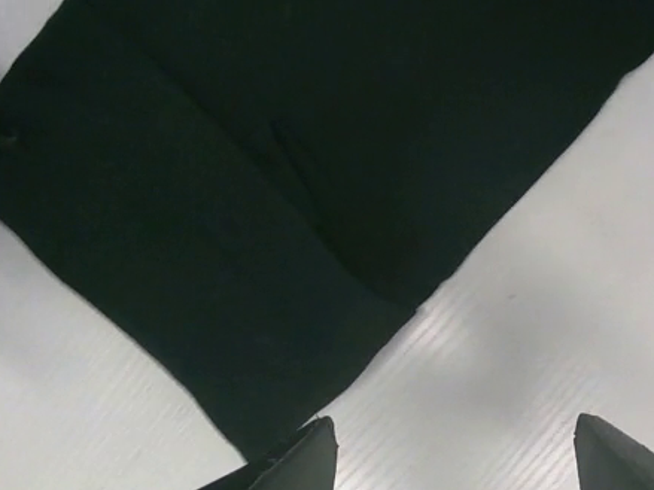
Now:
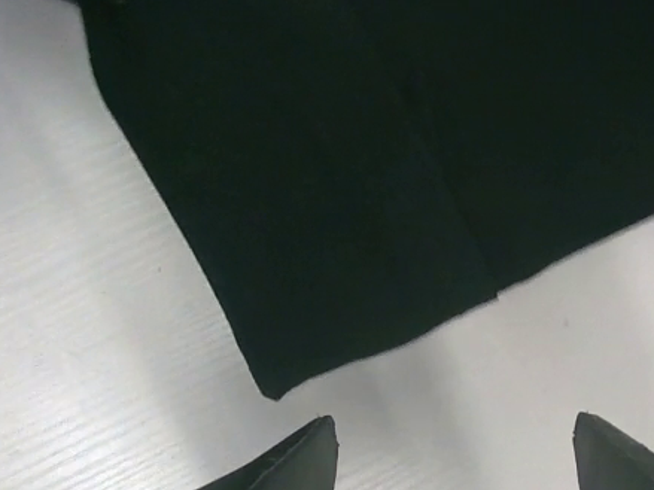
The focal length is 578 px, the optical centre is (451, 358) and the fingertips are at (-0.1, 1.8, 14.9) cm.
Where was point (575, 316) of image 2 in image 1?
[517, 286]
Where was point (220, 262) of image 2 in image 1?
[171, 357]
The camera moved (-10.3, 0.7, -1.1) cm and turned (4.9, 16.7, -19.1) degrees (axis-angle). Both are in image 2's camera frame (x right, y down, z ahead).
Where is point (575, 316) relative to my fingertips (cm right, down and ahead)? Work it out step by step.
Same point in image 1: (517, 286)
Lens distortion: small
Corrected for the turn = (517, 286) rotated by (-4.9, -16.7, 19.1) degrees = (362, 332)
Shift in x = 362 - 575 = -213 px
Pixels from centre = 362 - 451 = -89 px
Depth = (focal length × move right - pixels from centre × move ahead) / shift = (578 × (-10.3) - (-89) × (-1.1)) / (-213) = (-5953.4 - 97.9) / (-213) = -6051.3 / (-213) = 28.4 cm
Right of the camera = (x - centre x) × depth / focal length = (575 - 451) × 28.4 / 578 = 6.1 cm
Down from the camera = (y - centre y) × depth / focal length = (316 - 358) × 28.4 / 578 = -2.1 cm
From the fingertips = (right, down, depth) - fingertips = (6.1, -2.1, 28.4) - (-0.1, 1.8, 14.9) = (6.2, -3.9, 13.5) cm
Would the fingertips close on that exact spot? no
